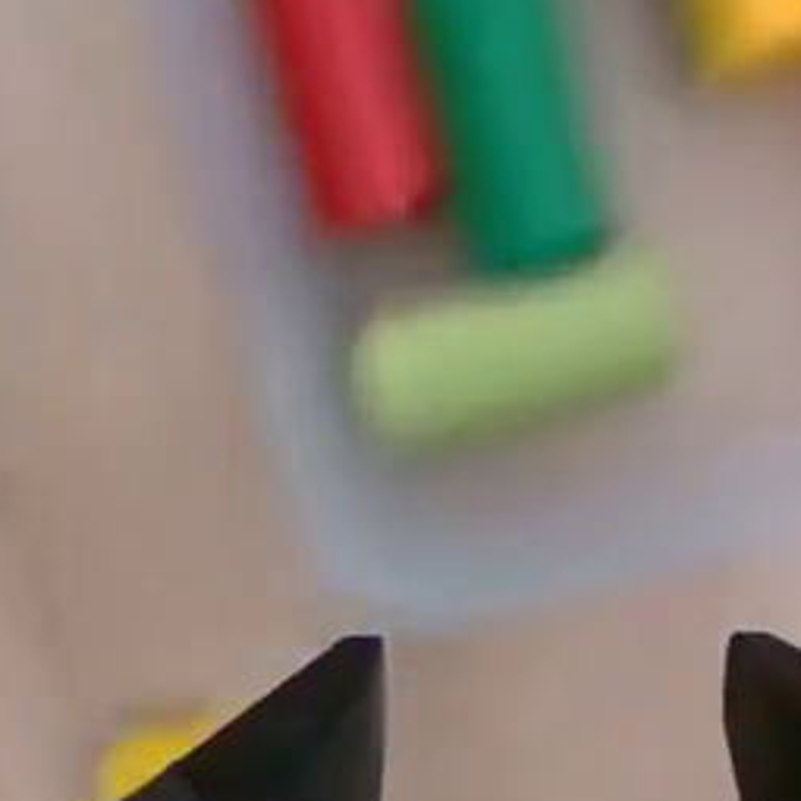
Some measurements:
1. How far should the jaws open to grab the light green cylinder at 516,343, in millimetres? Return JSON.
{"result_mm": 28}
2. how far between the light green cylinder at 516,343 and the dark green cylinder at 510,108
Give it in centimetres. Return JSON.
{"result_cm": 4.3}
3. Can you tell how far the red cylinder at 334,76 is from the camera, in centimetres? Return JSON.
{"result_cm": 18.9}
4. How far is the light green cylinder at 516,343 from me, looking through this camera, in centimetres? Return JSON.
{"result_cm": 19.5}
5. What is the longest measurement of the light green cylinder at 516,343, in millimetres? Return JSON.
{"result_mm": 65}
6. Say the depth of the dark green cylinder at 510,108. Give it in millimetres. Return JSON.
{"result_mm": 187}
